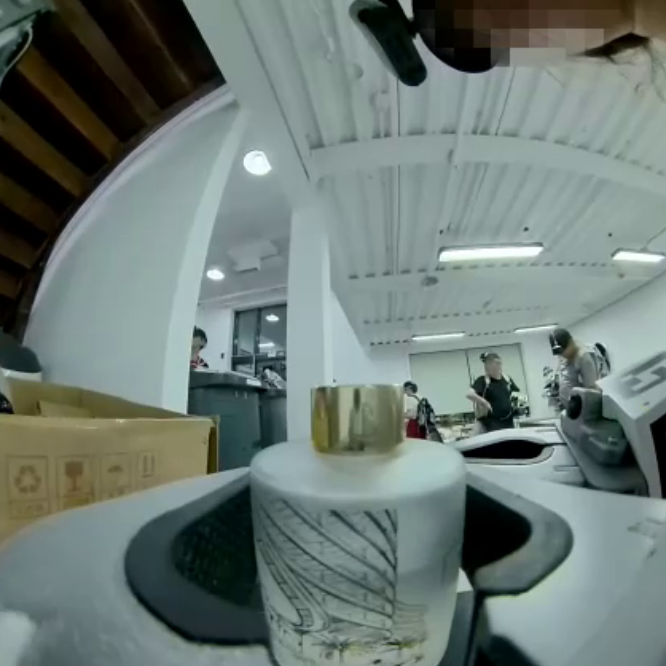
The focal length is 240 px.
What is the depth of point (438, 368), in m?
5.889
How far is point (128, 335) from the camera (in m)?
0.598
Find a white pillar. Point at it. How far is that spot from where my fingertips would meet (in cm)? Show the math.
Where the fingertips would meet: pixel (368, 464), depth ≈ 11.0 cm
White pillar: pixel (309, 352), depth ≈ 141.7 cm
Ahead = object depth - fingertip depth = 141.7 - 11.0 = 130.7 cm
Right of the fingertips ≈ -25.8 cm
Down from the fingertips ≈ -5.7 cm
Straight-line distance = sqrt(ahead^2 + right^2 + down^2) = sqrt(130.7^2 + (-25.8)^2 + (-5.7)^2) = 133.3 cm
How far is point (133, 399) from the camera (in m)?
0.542
